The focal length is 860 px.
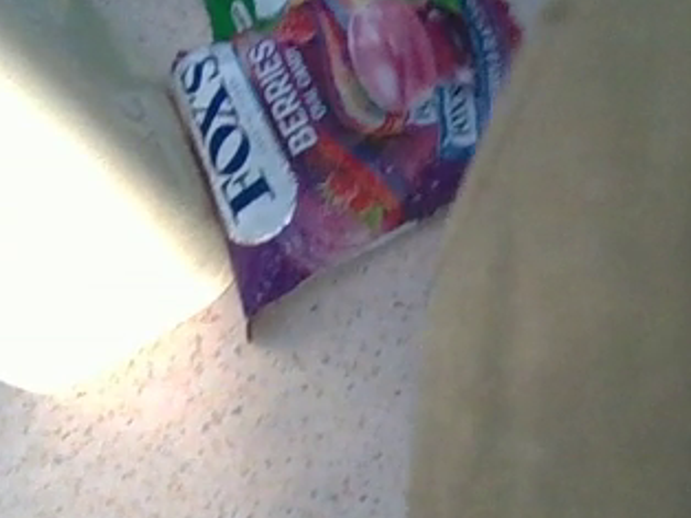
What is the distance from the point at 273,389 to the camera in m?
0.343

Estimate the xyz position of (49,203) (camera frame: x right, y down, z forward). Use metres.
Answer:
(-0.094, -0.017, 0.296)

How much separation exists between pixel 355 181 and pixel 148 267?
0.278 ft

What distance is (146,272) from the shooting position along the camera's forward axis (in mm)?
340

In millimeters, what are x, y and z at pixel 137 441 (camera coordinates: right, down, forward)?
(-84, 75, 358)

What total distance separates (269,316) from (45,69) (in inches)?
4.93

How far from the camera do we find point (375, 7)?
13.99 inches

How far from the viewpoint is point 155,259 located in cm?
33.8

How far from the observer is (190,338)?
0.369 meters

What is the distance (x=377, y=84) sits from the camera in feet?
1.125

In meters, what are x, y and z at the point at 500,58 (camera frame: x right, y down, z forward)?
(0.060, -0.076, 0.332)

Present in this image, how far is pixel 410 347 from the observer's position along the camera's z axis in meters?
0.327

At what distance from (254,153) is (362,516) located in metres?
0.144

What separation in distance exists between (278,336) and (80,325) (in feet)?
0.246

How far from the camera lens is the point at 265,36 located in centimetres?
36.2

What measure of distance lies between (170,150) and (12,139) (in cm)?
8.6

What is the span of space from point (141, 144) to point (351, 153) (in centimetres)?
7.5

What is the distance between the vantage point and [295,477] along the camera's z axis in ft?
1.058
